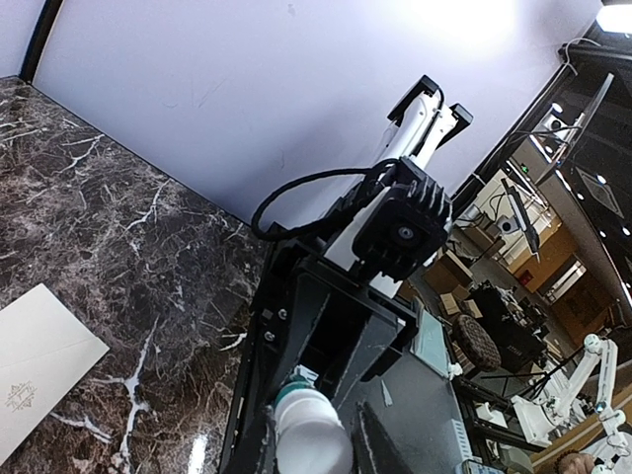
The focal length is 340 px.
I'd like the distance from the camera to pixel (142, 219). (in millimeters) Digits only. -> 483
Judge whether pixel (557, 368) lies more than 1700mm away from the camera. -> Yep
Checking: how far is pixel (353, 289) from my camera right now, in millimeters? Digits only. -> 197
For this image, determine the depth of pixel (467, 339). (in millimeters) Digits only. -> 1373
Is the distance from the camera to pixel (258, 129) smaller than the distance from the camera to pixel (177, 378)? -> Nope
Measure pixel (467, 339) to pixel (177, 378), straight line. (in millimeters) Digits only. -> 1388
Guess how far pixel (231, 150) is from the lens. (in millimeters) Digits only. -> 668
